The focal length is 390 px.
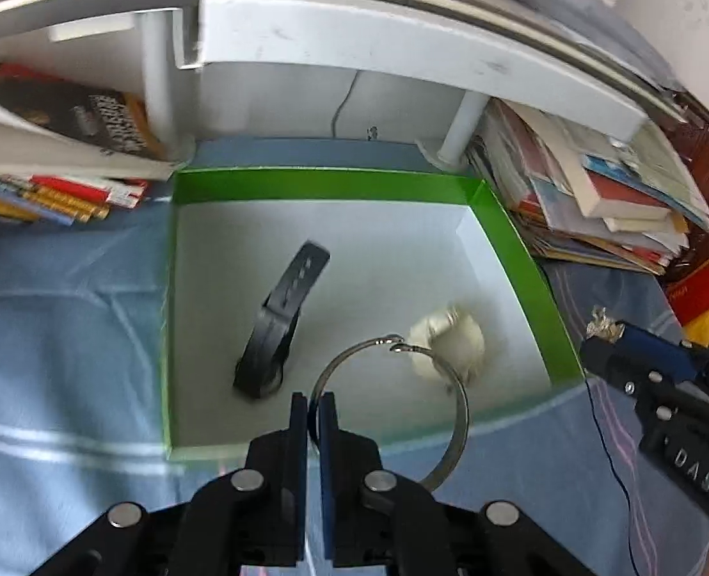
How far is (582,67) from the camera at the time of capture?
0.16m

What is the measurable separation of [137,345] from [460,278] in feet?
0.94

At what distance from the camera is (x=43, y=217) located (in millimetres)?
279

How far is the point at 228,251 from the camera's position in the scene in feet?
1.02

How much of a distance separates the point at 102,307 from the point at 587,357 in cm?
32.5

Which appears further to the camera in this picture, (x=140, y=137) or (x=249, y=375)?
(x=140, y=137)

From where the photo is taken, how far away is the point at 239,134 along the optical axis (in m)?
0.45

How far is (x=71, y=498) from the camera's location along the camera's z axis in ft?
0.58

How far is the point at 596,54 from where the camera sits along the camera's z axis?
165 millimetres

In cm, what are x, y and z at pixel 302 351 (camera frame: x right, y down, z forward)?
(-3.8, 4.6, 28.2)

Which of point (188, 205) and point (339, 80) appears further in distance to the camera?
point (339, 80)

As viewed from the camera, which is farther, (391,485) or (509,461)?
(509,461)

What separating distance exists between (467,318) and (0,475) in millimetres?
374

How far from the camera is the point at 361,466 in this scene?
87mm

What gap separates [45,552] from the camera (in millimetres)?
148

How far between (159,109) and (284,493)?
1.192 ft

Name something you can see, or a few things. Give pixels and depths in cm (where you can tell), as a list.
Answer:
- silver bangle (465, 416)
- green box (521, 255): 31.2 cm
- white shelf riser (374, 57): 13.0 cm
- black watch strap (281, 326): 21.8 cm

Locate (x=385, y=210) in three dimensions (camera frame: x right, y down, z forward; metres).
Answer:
(0.029, -0.070, 0.352)
